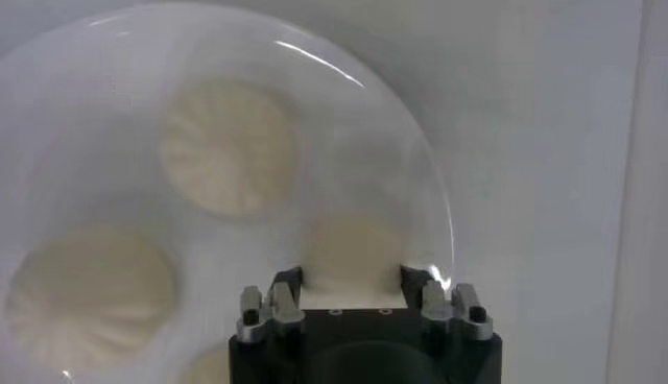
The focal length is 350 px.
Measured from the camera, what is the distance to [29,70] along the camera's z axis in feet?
0.593

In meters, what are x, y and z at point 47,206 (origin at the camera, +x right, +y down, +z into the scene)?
(-0.162, 0.004, 0.191)

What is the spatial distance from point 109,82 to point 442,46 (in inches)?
8.65

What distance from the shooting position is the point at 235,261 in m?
0.247

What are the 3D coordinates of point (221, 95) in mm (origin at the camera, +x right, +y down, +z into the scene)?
(-70, -62, 207)

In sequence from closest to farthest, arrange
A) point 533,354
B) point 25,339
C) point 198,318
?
1. point 25,339
2. point 198,318
3. point 533,354

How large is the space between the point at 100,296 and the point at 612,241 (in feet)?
1.302

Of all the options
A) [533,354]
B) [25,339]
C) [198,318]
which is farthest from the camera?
[533,354]

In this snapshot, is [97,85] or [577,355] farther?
[577,355]

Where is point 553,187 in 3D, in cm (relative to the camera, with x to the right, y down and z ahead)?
(18.0, -0.9, 28.3)

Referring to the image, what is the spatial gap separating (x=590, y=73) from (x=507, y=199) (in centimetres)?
13.1

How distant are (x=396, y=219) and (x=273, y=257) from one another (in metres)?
0.093

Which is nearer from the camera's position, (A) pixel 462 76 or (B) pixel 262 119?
(B) pixel 262 119

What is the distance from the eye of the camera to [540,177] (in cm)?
28.0

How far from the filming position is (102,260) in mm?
198

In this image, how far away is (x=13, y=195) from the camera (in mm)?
219

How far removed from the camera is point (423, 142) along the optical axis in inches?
9.46

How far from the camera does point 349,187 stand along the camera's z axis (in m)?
0.255

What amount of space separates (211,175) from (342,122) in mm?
98

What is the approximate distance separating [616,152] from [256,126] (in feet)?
1.005

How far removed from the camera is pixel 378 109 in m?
0.225

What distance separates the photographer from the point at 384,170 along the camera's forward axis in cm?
23.5
